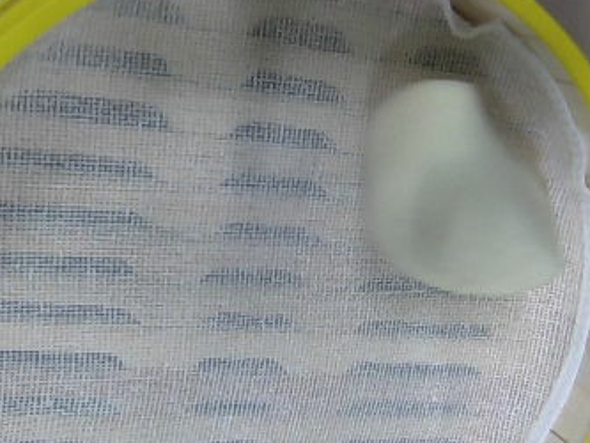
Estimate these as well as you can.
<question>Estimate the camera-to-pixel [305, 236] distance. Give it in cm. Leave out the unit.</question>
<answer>25.0</answer>
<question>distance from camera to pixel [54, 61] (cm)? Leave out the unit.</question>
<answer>21.7</answer>
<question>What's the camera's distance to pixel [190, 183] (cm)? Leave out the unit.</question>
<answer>23.4</answer>
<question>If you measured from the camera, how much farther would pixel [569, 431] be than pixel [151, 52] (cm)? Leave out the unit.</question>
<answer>4.8</answer>
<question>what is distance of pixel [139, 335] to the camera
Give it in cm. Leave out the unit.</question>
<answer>23.8</answer>
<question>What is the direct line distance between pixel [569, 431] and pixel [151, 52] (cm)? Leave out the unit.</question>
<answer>18.0</answer>
